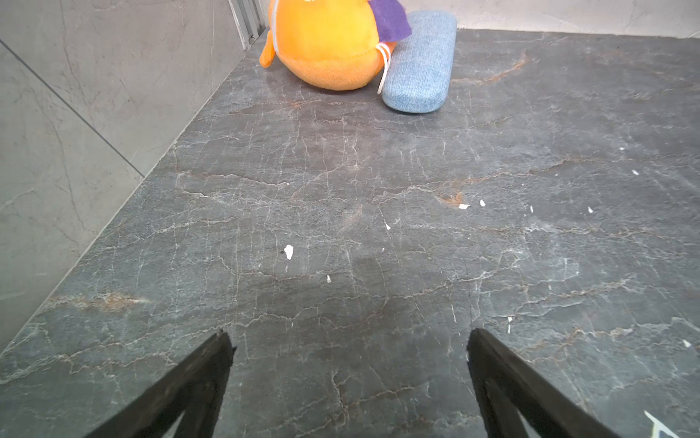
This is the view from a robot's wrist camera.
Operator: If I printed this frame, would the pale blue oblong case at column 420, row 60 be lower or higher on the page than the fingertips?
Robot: Higher.
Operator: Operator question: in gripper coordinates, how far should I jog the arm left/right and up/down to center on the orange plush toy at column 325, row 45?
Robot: Left 1.9 centimeters, up 10.9 centimeters.
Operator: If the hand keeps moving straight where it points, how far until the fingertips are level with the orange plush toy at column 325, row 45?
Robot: ~17.0 centimeters.
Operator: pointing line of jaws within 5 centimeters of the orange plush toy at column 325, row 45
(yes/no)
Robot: No.
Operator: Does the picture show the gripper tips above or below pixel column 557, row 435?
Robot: Above.
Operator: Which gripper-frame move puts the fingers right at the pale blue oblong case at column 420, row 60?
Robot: Right 6.5 centimeters, up 10.1 centimeters, forward 19.3 centimeters.
